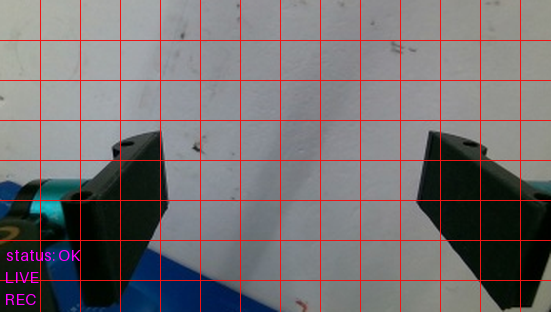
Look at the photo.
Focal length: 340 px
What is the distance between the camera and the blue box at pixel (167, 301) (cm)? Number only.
21.3
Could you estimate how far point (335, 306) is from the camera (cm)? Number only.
24.7
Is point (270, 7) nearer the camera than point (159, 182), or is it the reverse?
point (159, 182)
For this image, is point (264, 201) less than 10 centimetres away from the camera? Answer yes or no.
No
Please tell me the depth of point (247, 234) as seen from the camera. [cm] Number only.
24.3
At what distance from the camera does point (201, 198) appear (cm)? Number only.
24.1
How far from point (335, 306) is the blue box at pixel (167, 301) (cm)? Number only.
11.6
